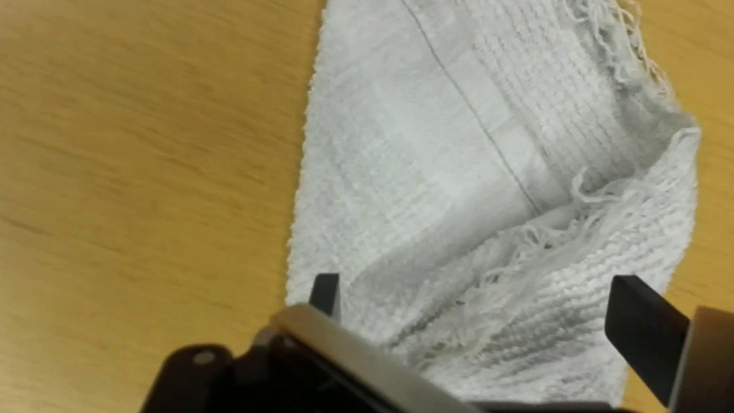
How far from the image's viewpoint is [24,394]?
216 millimetres

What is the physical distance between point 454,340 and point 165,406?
0.466 ft

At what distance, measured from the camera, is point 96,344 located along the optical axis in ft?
0.704

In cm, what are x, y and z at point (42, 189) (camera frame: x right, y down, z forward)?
(-12.8, -0.7, 20.3)

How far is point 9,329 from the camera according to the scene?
0.693 feet

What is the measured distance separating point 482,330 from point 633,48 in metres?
0.130

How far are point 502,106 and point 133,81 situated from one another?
0.145m

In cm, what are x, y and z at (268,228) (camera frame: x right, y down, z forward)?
(-4.1, 0.9, 21.0)

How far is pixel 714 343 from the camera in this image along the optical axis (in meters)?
0.106

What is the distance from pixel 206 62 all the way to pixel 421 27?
0.278 ft

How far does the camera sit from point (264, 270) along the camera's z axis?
21.3 centimetres

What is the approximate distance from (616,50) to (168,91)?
0.580ft

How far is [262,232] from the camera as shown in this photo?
0.690ft

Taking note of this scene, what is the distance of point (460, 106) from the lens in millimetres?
202

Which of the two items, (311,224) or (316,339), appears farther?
(311,224)

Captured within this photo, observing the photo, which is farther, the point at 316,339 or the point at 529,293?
the point at 529,293

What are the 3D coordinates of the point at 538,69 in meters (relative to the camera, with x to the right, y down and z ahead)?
(0.069, -0.055, 0.203)

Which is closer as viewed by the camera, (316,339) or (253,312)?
(316,339)

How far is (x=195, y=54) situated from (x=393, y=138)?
0.273ft

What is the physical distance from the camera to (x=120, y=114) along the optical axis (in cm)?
20.0

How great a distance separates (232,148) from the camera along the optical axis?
0.671 ft
